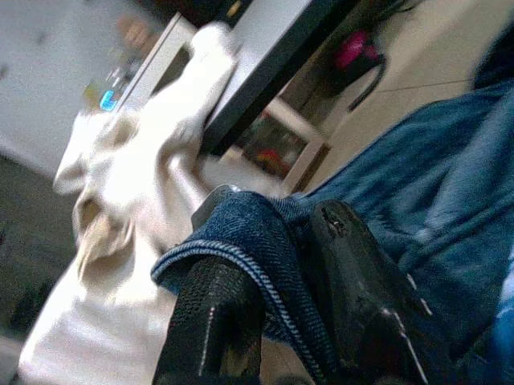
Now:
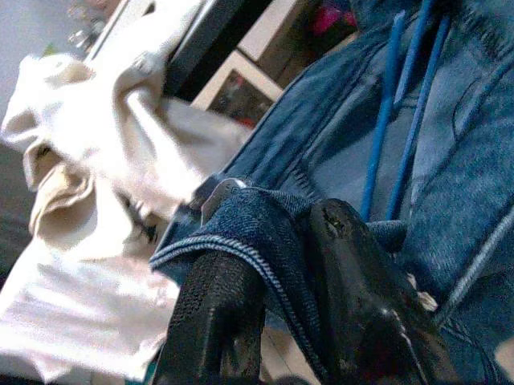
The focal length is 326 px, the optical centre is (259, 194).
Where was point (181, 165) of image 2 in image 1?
hidden
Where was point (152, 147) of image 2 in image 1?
[189, 207]
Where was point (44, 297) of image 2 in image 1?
[78, 332]
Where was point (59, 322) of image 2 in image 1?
[89, 356]
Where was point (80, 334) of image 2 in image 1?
[108, 368]
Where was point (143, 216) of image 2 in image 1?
hidden
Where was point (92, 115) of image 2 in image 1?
[137, 178]
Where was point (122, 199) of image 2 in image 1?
[158, 248]
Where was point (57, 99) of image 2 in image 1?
[105, 159]
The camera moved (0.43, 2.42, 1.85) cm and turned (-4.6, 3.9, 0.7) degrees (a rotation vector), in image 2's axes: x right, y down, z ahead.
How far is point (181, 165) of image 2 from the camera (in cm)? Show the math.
Match in image 1: hidden, so can't triangulate
Depth by eye ≈ 23.7 cm
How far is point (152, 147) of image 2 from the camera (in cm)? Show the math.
Match in image 1: (189, 207)
Lens distortion: small
With the camera's turn undone = (189, 207) rotated by (4.6, -3.9, -0.7) degrees = (165, 182)
Parallax in y = 182 - 147 = 35 px
Pixels from centre = 182 - 194 = -12 px
Depth = (focal length * move down - pixels from centre * move ahead) / parallax = (326 * 2.42 - (-12) * 1.85) / 35 = (788.92 - (-22.2)) / 35 = 811.12 / 35 = 23.2 cm
